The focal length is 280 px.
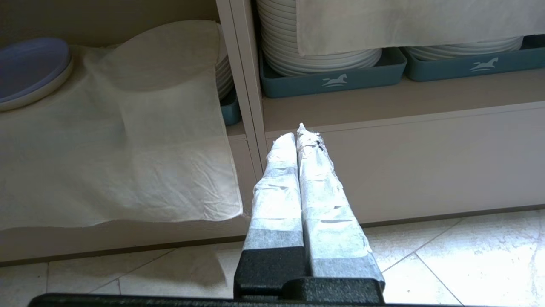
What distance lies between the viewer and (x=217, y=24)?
1.777 ft

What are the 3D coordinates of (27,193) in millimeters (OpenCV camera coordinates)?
(-416, 64, 454)

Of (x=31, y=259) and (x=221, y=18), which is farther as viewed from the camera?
(x=31, y=259)

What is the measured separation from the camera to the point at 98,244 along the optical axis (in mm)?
694

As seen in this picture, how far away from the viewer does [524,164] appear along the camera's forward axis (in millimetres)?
557

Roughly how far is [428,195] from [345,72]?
36.1 cm

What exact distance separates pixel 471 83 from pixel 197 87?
47.7 centimetres

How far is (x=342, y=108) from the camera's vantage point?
0.466 m

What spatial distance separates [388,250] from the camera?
686mm

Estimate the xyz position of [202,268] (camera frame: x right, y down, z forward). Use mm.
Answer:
(-183, 292, 702)

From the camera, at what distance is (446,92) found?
18.48 inches

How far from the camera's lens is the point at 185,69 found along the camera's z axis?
0.459m

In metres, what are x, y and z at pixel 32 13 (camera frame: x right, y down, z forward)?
(-0.525, -0.309, 0.584)

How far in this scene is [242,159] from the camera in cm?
48.2

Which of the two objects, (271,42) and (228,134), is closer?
(228,134)

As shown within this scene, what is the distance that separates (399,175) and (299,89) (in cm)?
26.9

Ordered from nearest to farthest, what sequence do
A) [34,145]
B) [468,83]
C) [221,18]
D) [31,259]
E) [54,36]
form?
1. [221,18]
2. [34,145]
3. [468,83]
4. [54,36]
5. [31,259]

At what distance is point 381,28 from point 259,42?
0.229 m

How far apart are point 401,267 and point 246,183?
1.455 feet

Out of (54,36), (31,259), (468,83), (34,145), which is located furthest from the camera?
(31,259)

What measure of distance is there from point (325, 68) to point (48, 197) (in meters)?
0.528

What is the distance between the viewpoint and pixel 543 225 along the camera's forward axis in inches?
27.48

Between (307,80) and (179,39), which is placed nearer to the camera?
(307,80)
